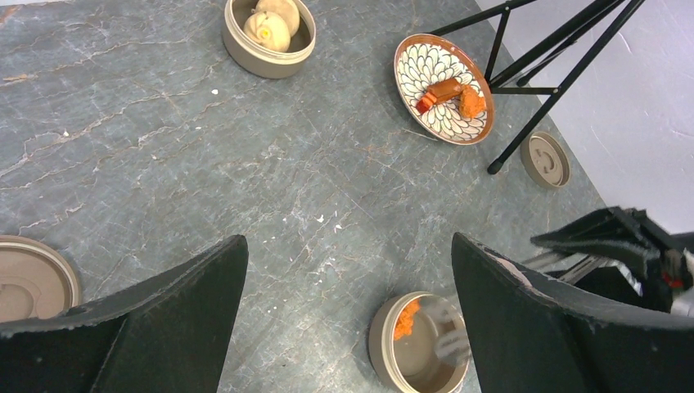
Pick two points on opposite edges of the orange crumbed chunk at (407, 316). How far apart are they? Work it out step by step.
Actual size ≈ 4.4 cm
Edges: (401, 337), (412, 300)
Apparent size = sqrt((412 - 401)^2 + (337 - 300)^2) = 39 px
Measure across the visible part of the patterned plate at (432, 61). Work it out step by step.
Actual size ≈ 20.4 cm
Edges: (399, 45), (487, 133)
Apparent size = sqrt((487 - 399)^2 + (133 - 45)^2) = 124 px
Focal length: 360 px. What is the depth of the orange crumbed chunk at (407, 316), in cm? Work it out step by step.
Distance = focal length * actual size / apparent size = 360 * 4.4 / 39 = 40.6 cm
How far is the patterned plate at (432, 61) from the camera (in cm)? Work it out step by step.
Distance = focal length * actual size / apparent size = 360 * 20.4 / 124 = 59.2 cm
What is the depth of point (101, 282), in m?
0.323
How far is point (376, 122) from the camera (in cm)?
53.4
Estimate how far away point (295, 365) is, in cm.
37.5
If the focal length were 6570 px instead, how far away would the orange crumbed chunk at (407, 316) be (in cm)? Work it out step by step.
Distance = focal length * actual size / apparent size = 6570 * 4.4 / 39 = 741.2 cm
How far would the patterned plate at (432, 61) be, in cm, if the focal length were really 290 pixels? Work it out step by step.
Distance = focal length * actual size / apparent size = 290 * 20.4 / 124 = 47.7 cm
